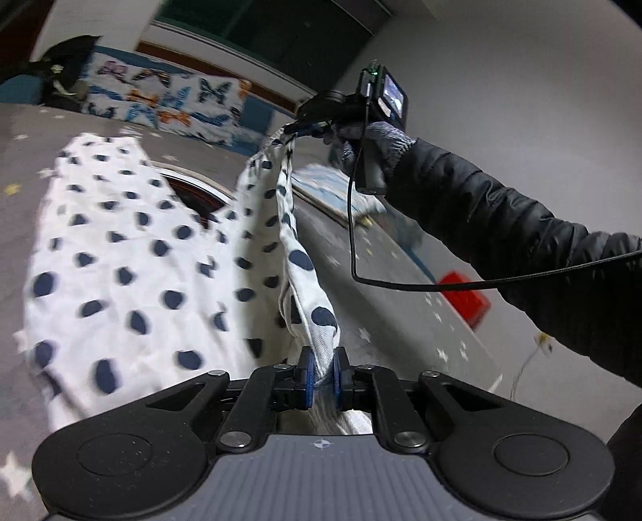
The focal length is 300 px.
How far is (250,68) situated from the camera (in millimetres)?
2037

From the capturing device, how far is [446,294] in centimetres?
157.6

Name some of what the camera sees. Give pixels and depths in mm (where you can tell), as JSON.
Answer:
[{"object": "dangling cable", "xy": [403, 286]}, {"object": "stretched polka-dot garment", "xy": [133, 257], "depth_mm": 227}]

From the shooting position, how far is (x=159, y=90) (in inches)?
51.53

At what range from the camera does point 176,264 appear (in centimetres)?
25.3

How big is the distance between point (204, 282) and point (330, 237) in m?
0.34

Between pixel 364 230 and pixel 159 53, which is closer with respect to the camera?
pixel 364 230

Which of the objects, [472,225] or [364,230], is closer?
[472,225]

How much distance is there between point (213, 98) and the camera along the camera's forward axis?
1.55 meters

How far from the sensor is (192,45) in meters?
1.64

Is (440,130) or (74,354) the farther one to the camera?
(440,130)

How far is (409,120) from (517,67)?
1037 millimetres

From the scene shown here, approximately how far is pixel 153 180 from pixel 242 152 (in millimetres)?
1675

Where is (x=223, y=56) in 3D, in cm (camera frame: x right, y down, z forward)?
(-81.2, -183.9, 183.7)

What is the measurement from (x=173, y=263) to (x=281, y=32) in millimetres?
2869

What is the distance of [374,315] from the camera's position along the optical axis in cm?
41.8

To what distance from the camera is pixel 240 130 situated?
1.84 metres

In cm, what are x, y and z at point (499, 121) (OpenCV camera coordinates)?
(121.7, -110.1, 158.1)
